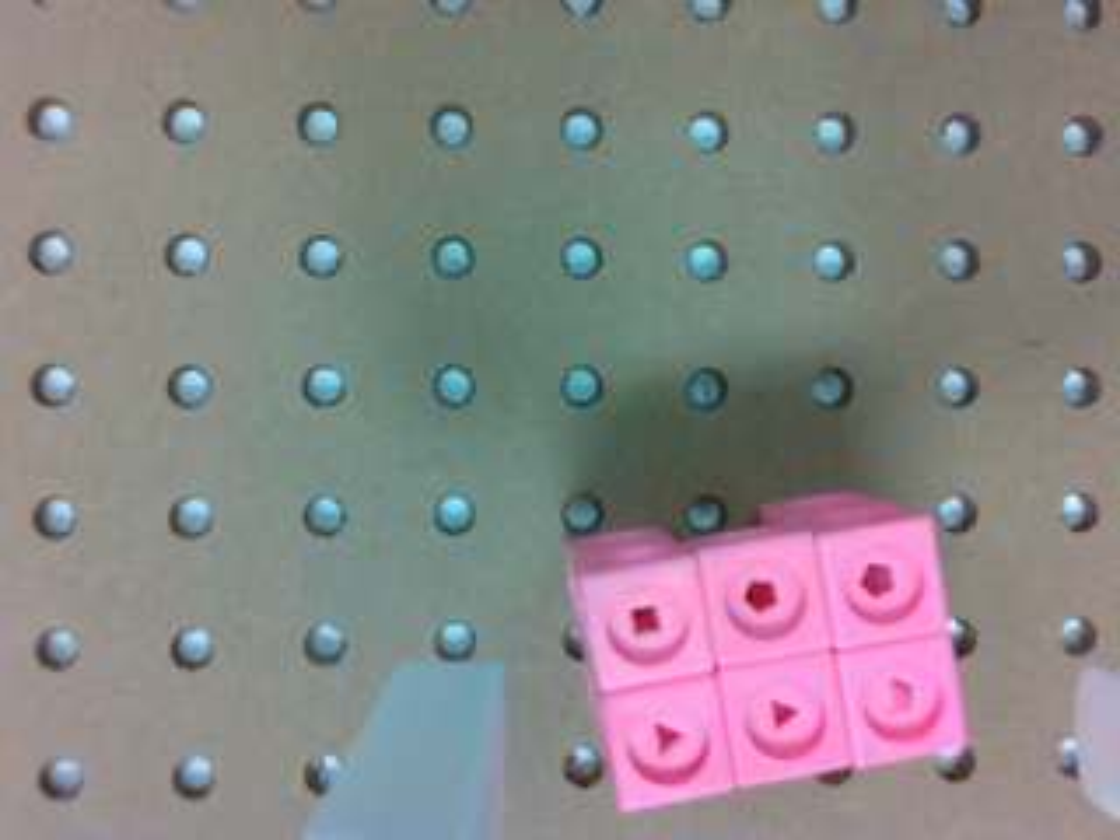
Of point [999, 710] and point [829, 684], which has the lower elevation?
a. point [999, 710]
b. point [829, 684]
a
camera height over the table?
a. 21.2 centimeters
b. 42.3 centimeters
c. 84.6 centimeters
a
